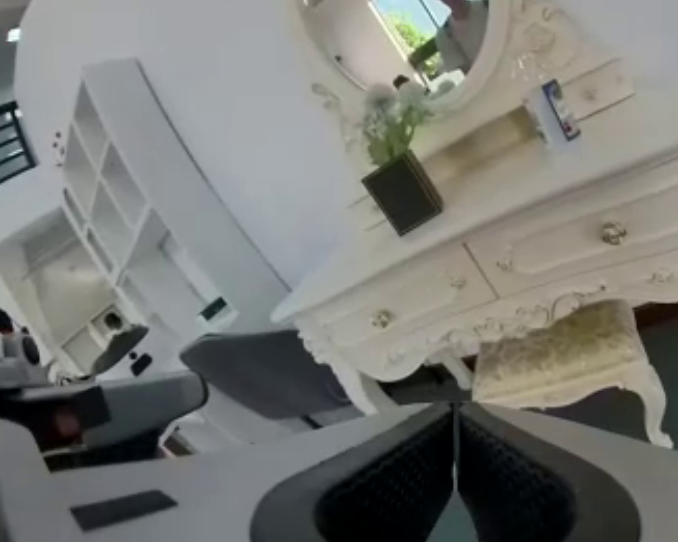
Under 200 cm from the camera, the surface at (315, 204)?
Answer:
Yep.
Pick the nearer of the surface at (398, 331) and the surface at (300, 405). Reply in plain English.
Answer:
The surface at (398, 331) is closer to the camera.
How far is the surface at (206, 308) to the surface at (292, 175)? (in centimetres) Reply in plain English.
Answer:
Best guess: 83.2 cm.
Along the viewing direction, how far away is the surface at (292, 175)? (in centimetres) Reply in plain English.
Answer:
99.1 cm or so.
